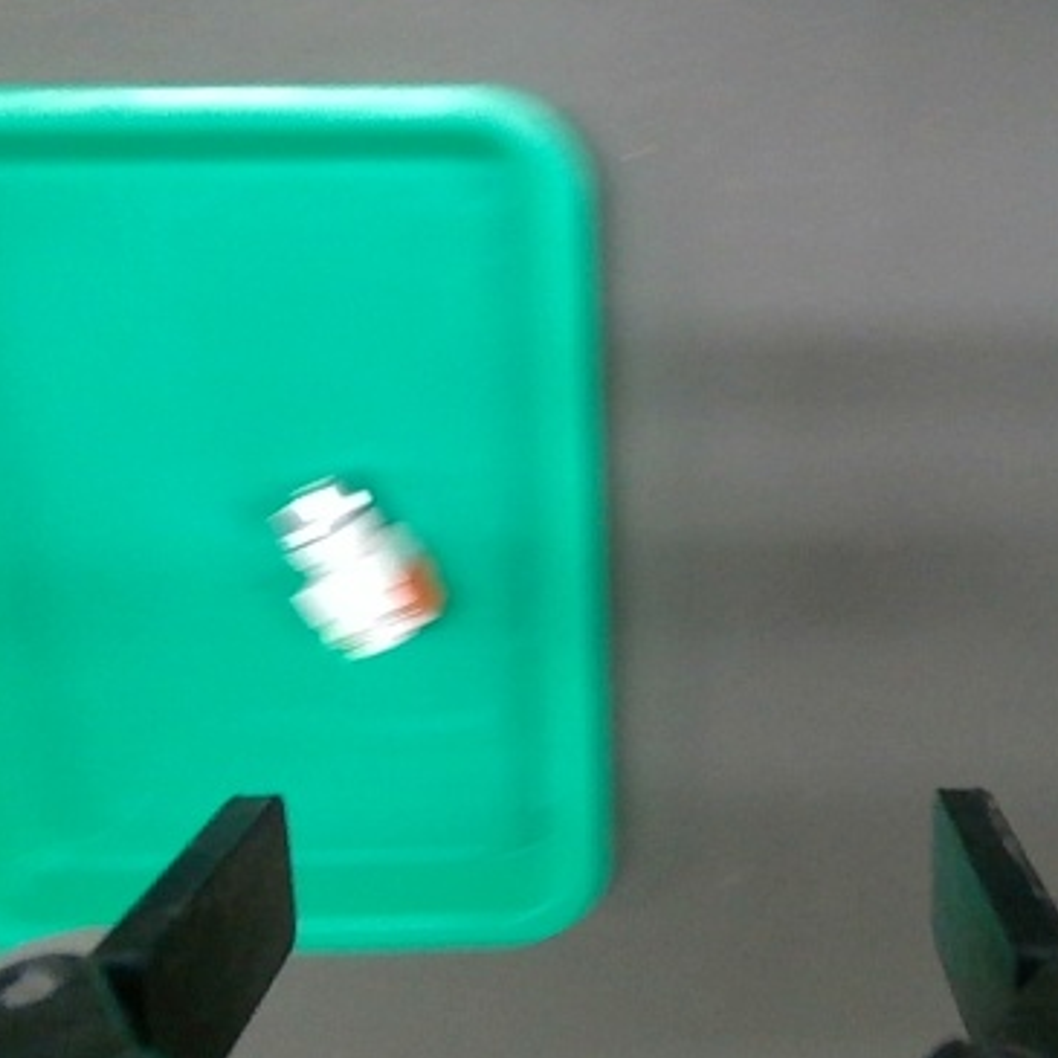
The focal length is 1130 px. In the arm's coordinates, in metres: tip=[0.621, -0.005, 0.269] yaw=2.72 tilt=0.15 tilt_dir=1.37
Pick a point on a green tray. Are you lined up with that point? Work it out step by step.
Green tray: pixel (102, 317)
Where the gripper would land: (636, 444)
Error right in the picture ≈ -0.193 m
Error up in the picture ≈ 0.054 m
Picture right, in the arm's axes = (cos(yaw), sin(yaw)) = (cos(2.72), sin(2.72)) = (-0.912, 0.409)
Picture up, in the arm's axes = (-sin(yaw), cos(yaw)) = (-0.409, -0.912)
Move = error right × picture right + error up × picture up = -0.193 × (-0.912, 0.409) + 0.054 × (-0.409, -0.912) = (0.154, -0.128) m
New position = tip + move = (0.621, -0.005) + (0.154, -0.128) = (0.775, -0.133) m
Distance to move = √(0.154² + (-0.128)²) = 0.200 m
Lined up (within 0.02 m)? 0.200 ≥ 0.02, so no
